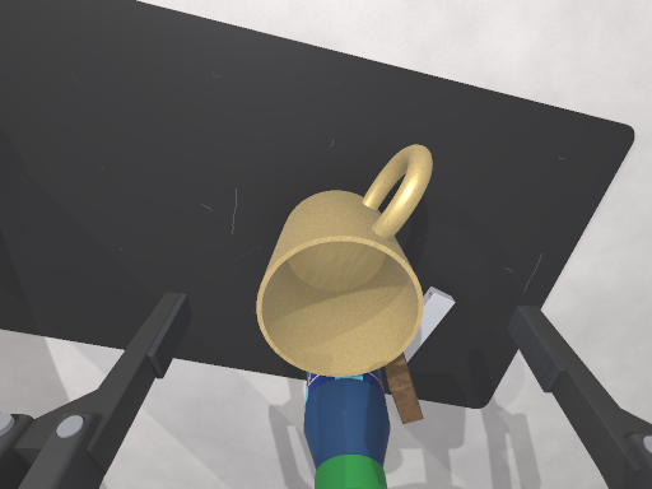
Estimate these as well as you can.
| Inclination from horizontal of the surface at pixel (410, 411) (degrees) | 0 degrees |
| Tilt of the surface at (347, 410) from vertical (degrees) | 19 degrees |
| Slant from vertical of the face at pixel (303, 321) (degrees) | 1 degree |
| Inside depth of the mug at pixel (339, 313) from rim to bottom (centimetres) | 7.1 cm |
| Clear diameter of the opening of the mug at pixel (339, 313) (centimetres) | 6.7 cm |
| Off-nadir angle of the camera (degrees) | 23 degrees |
